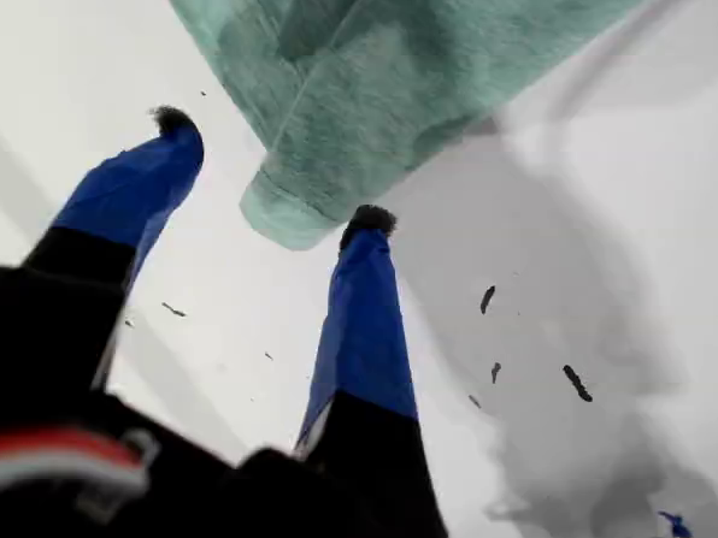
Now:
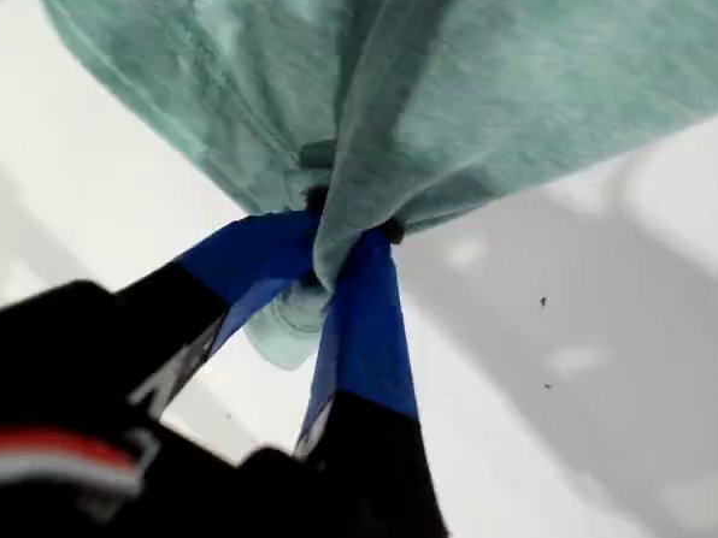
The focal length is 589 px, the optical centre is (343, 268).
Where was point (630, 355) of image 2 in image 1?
[442, 177]
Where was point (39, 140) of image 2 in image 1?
out of view
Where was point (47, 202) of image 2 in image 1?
out of view
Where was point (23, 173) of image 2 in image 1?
out of view
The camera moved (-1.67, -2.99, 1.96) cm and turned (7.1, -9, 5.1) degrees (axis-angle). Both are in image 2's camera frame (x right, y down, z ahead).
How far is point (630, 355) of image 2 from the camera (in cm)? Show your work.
In image 1: (442, 177)
Lens distortion: small
Corrected for the turn = (442, 177) rotated by (-7.1, 9, -5.1) degrees = (533, 236)
Parallax in y = 236 - 355 = -119 px
Pixels from centre = 236 - 268 = -32 px
Depth = (focal length * move down - pixels from centre * move ahead) / parallax = (589 * (-2.99) - (-32) * 1.96) / (-119) = (-1761.11 - (-62.72)) / (-119) = -1698.39 / (-119) = 14.3 cm
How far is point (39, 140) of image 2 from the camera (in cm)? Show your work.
In image 1: out of view, so can't triangulate
Depth ~ 19.4 cm
